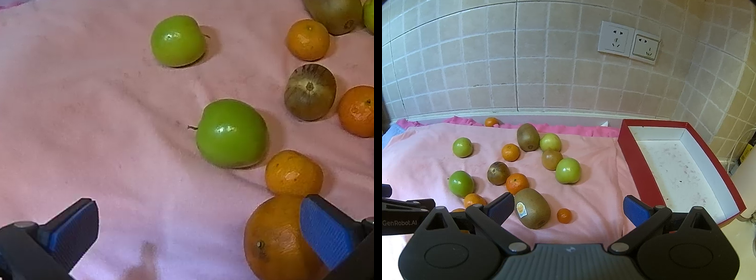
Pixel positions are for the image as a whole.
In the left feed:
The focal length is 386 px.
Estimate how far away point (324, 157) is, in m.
0.286
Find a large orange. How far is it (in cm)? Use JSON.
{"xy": [274, 247], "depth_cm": 20.8}
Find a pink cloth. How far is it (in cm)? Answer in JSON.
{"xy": [16, 121], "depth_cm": 30.1}
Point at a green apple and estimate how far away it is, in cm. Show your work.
Location: (230, 132)
Endpoints: (196, 134), (268, 134)
Size in the image = 268 - 196 = 72 px
True size ≈ 5.2 cm
Distance from the camera = focal length × true size / size in the image = 386 × 5.2 / 72 = 27.9 cm
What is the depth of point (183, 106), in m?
0.325
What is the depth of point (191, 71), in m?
0.347
